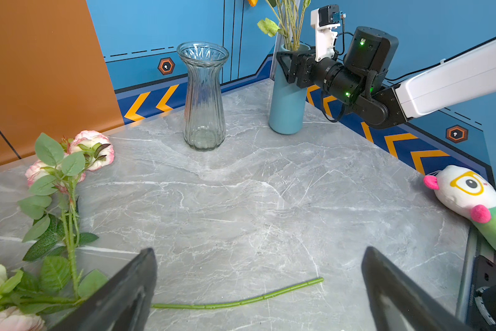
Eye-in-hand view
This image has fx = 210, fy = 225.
**Would the leaf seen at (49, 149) survive a crop that discards everything to the left of the gripper?**
No

**Once the photo is flipped left to right, which side of the frame holds the leaf, left or right?**
Right

